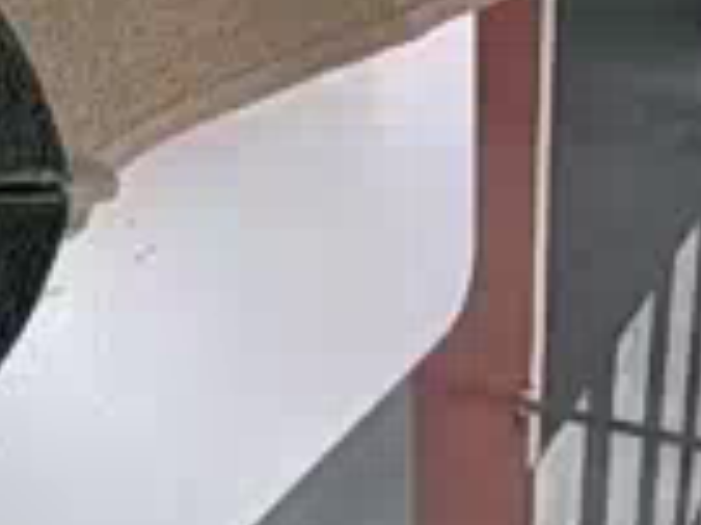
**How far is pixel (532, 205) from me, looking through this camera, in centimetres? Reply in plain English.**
Pixel (532, 205) is at a depth of 327.1 centimetres.

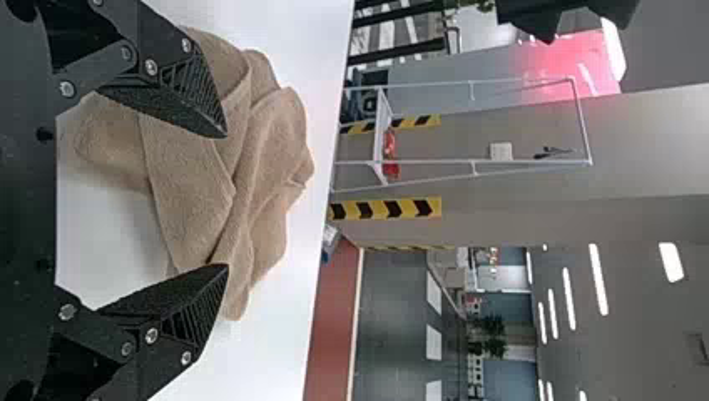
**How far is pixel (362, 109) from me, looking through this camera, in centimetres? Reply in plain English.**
Pixel (362, 109) is at a depth of 270.7 centimetres.

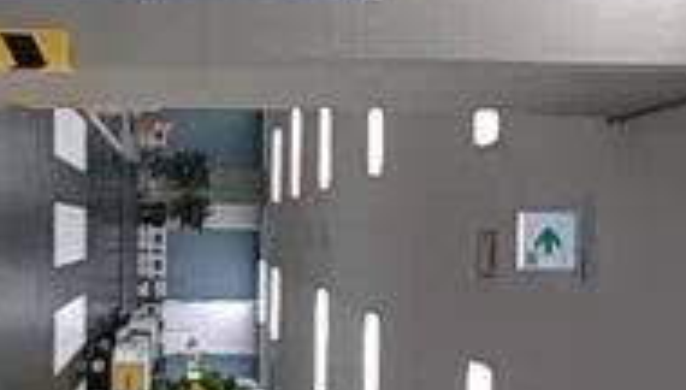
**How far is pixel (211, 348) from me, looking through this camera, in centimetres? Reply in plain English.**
Pixel (211, 348) is at a depth of 1280.0 centimetres.

